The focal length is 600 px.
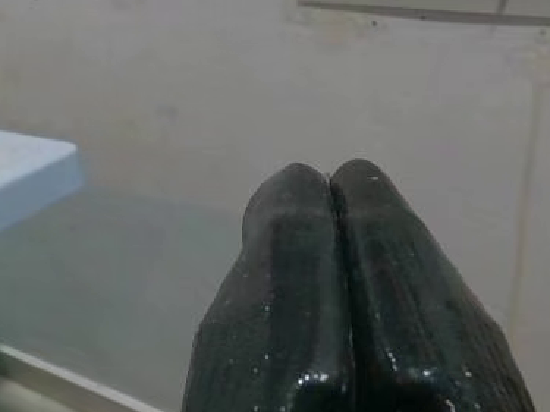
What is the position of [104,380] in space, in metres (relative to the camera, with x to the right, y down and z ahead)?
(-0.321, 0.327, 1.147)

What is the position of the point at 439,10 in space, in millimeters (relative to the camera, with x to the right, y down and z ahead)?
(166, -197, 584)

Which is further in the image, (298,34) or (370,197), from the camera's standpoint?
(298,34)

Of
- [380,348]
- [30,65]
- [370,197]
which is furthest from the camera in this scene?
[30,65]

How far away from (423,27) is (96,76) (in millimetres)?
481

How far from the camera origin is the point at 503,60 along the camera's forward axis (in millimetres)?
580

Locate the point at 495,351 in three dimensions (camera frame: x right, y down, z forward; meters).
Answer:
(0.023, 0.015, 0.064)

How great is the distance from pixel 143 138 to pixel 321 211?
80.7 centimetres

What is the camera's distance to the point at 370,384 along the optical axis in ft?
0.207

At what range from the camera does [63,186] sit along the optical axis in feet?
2.060

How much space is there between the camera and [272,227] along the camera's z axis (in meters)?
0.076

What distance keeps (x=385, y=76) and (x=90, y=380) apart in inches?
33.78

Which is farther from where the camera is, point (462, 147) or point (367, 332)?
point (462, 147)

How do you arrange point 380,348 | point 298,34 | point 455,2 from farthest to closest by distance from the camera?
point 298,34 > point 455,2 > point 380,348

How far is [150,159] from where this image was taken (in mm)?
865

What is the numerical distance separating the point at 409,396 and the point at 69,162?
24.40 inches

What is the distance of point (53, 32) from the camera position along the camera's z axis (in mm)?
848

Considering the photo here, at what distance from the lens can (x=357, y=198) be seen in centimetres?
8.4

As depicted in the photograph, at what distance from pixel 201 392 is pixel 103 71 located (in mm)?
841

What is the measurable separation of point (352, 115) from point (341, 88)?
1.33 inches

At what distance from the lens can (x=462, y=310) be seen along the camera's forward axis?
66mm

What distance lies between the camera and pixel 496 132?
618 millimetres

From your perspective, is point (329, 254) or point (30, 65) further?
point (30, 65)
